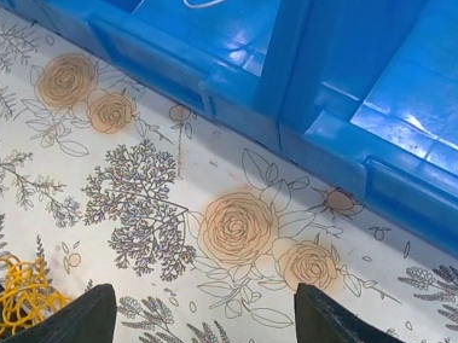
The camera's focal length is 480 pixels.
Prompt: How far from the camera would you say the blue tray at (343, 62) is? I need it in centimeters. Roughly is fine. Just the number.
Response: 18

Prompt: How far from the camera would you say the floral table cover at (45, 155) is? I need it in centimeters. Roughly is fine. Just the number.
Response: 28

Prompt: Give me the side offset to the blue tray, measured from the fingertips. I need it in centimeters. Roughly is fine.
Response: 5 to the right

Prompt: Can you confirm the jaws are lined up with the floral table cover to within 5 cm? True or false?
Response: false

